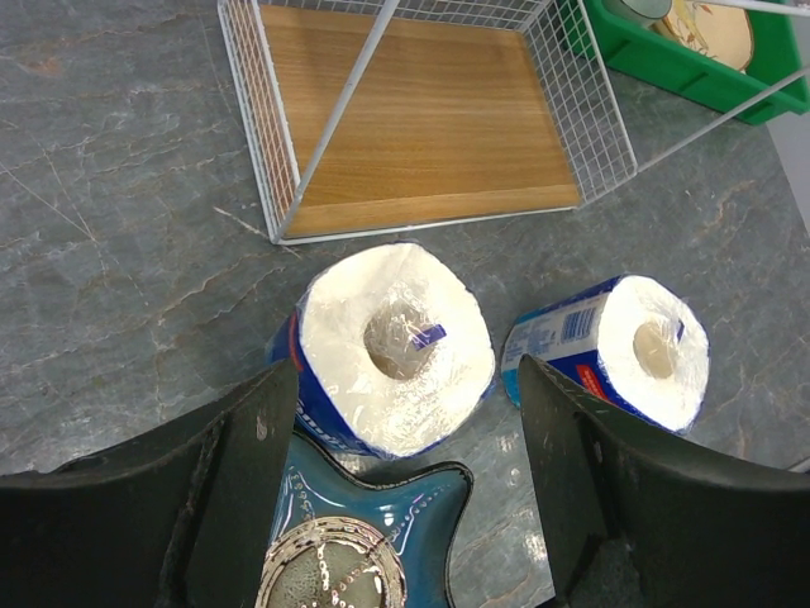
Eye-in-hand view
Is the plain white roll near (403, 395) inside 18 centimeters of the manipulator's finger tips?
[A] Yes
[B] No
[A] Yes
